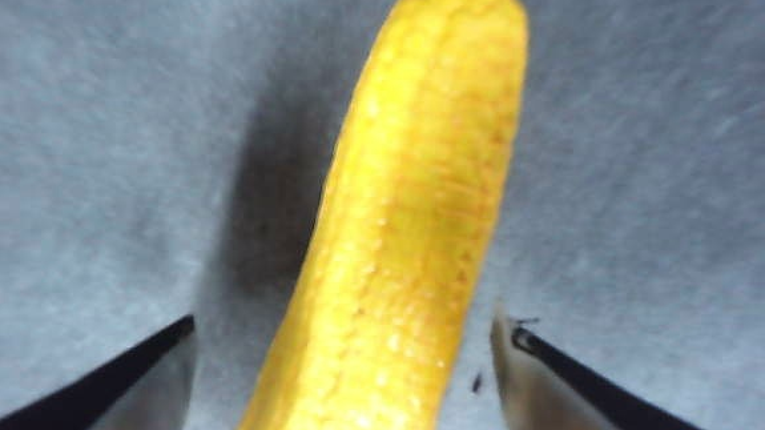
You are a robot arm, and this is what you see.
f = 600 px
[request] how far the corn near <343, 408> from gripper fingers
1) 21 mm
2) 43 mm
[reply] 1
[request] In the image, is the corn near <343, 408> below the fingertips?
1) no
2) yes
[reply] 2
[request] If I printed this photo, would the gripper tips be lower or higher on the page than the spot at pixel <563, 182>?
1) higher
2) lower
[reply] 2
